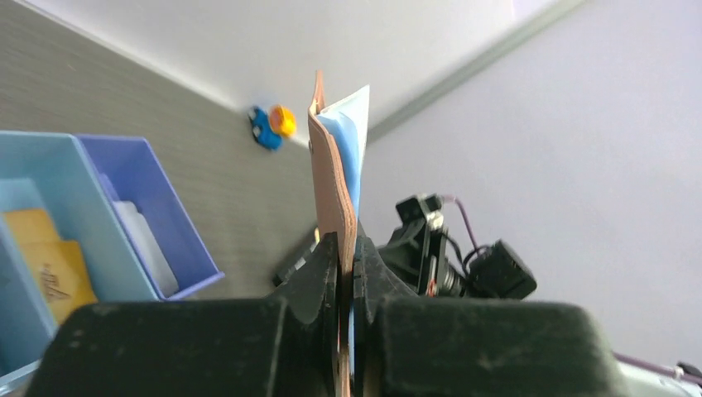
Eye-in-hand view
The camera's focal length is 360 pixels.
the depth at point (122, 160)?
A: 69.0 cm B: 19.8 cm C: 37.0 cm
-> C
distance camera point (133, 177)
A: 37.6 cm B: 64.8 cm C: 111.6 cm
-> A
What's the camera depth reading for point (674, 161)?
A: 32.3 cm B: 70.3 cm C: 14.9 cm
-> B
